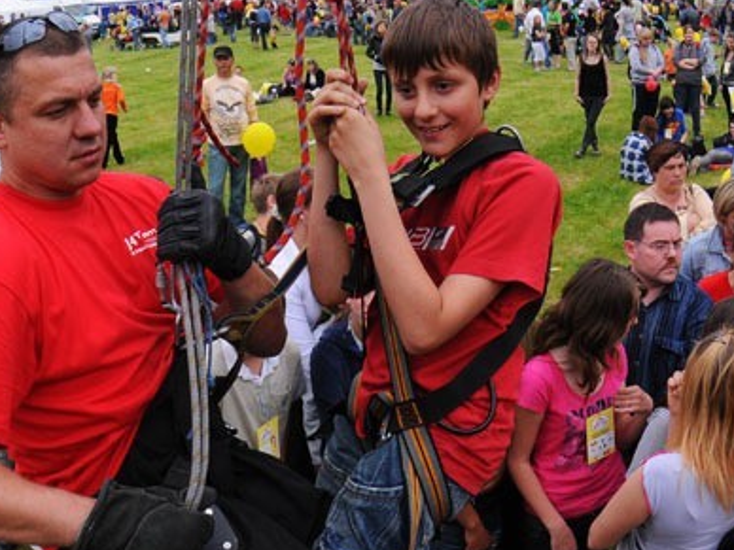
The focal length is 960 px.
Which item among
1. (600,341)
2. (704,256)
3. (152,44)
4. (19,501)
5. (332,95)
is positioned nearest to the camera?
(19,501)

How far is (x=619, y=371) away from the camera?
162 inches

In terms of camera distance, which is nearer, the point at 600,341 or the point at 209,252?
the point at 209,252

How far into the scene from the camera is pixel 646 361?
4756 millimetres

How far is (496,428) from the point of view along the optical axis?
8.28 feet

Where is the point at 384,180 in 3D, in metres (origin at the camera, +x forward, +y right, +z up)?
(2.28, 0.04, 0.22)

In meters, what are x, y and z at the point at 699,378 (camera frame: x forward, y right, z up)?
(3.32, 1.12, -0.35)

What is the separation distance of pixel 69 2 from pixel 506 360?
52.1 m

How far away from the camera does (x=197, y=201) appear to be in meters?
2.41

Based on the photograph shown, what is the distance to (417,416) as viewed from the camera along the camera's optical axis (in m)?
2.43

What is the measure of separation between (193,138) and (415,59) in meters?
0.59

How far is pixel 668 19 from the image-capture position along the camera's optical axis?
41.5m

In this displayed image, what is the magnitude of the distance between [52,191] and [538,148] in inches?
639

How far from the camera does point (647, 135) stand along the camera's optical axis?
44.4 feet

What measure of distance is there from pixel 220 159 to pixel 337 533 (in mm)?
10620

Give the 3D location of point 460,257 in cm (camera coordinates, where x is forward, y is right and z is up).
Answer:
(237, 23, 4)

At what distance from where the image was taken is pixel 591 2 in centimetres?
3527

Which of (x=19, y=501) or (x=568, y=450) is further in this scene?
(x=568, y=450)

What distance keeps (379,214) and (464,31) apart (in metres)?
0.51

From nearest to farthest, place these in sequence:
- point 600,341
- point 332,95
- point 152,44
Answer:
point 332,95 → point 600,341 → point 152,44

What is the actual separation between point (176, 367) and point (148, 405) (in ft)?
0.42

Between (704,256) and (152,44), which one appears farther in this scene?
(152,44)

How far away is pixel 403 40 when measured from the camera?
2.37m
